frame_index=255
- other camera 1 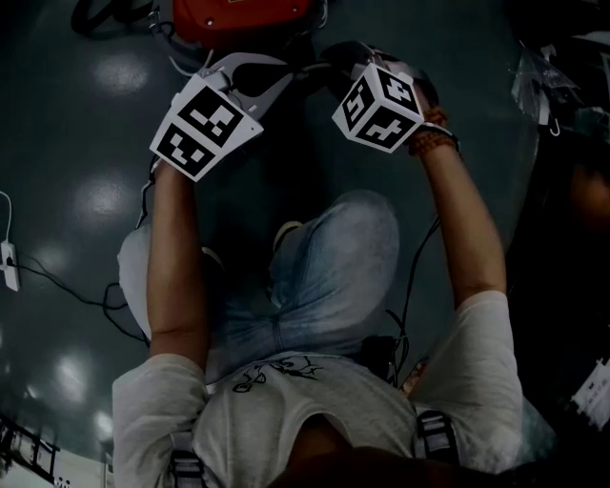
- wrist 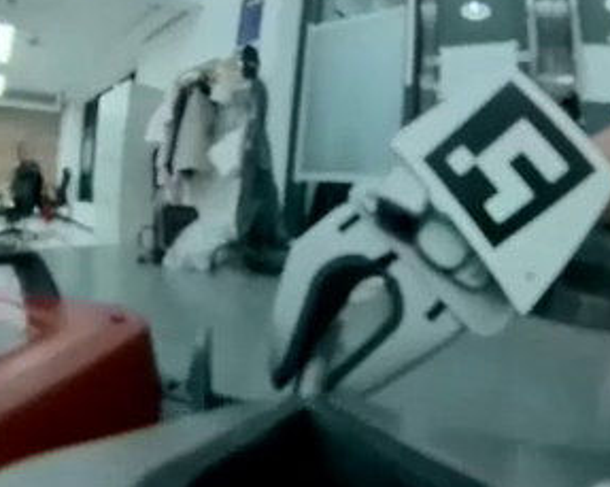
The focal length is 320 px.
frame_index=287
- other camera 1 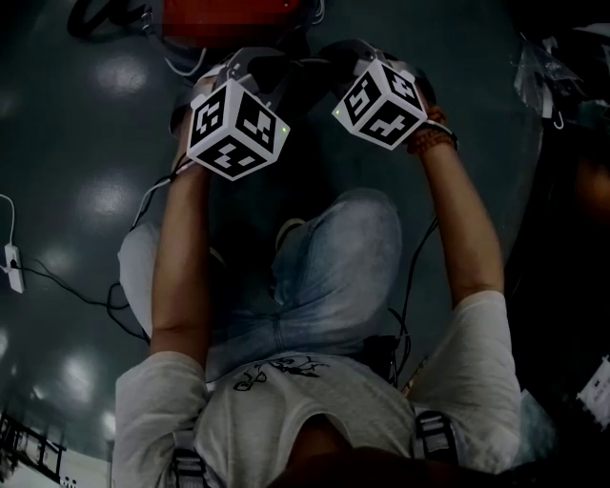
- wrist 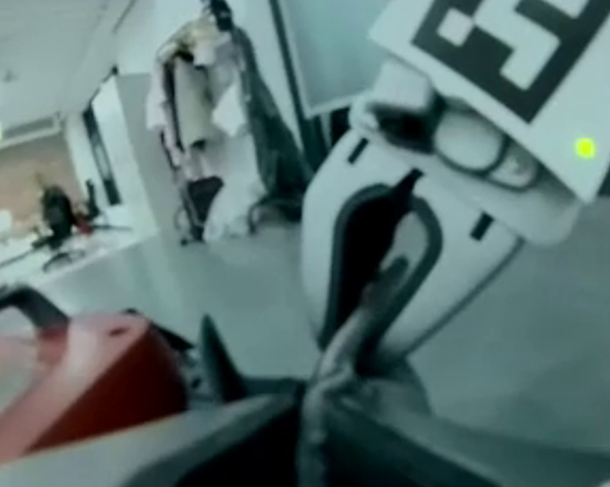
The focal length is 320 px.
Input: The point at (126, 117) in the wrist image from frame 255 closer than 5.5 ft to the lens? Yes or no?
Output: No.
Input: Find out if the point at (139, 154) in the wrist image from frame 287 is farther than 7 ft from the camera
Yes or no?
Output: Yes.
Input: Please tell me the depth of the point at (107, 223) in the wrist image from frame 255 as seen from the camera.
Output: It's 8.8 ft away.
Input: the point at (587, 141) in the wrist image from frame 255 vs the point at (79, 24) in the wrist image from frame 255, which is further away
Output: That's the point at (79, 24) in the wrist image from frame 255.
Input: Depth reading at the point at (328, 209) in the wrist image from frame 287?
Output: Estimated at 0.5 ft.
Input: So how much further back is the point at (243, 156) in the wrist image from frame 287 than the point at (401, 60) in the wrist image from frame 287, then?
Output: 5.9 ft behind.
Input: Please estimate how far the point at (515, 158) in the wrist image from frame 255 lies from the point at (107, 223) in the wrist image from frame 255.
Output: Around 10.5 ft, point to point.
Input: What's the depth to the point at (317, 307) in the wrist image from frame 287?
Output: 0.5 ft from the camera.
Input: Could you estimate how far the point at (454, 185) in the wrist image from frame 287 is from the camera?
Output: Estimated at 0.4 ft.
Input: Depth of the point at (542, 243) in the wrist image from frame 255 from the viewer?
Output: It's about 0.4 ft away.
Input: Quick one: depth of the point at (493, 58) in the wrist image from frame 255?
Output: The depth is 5.0 ft.
